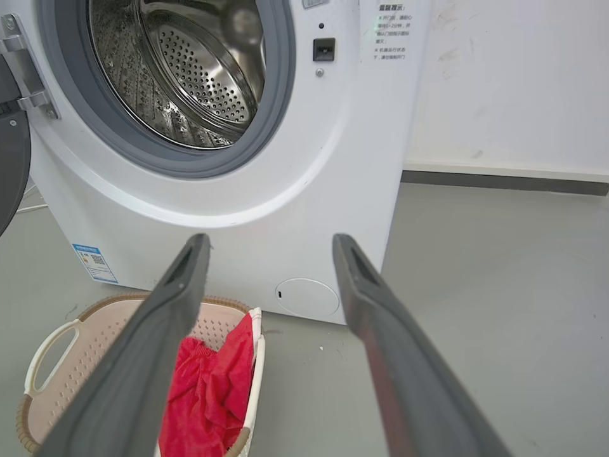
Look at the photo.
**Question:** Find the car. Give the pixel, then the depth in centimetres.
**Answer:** car not found

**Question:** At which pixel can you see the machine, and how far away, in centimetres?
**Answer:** (273, 190), 45.8 centimetres

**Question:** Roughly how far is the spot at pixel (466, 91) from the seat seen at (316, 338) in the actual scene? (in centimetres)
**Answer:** not in frame

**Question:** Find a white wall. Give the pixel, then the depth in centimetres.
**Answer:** (528, 83), 84.3 centimetres

